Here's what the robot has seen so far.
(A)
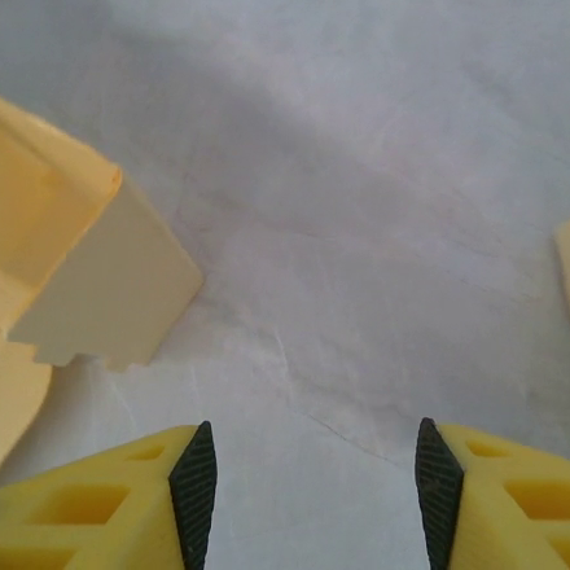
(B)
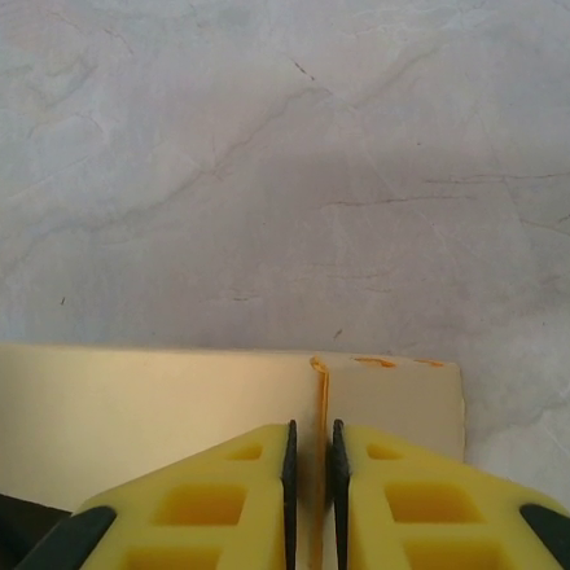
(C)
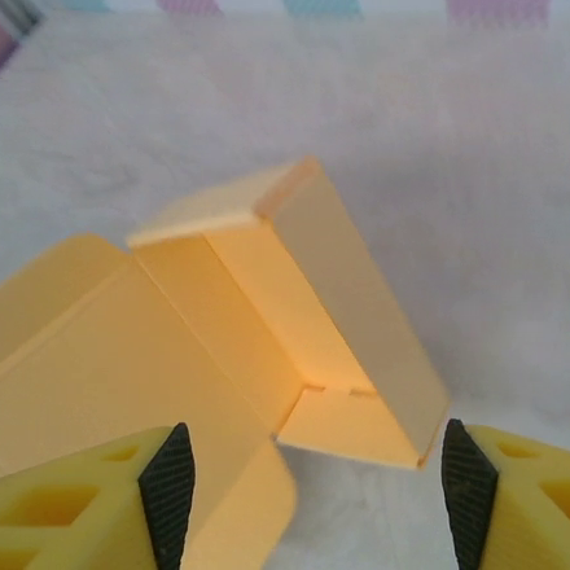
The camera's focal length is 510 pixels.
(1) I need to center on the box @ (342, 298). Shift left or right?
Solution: right
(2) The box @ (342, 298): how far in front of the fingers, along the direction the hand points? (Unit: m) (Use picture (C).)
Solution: 0.111 meters
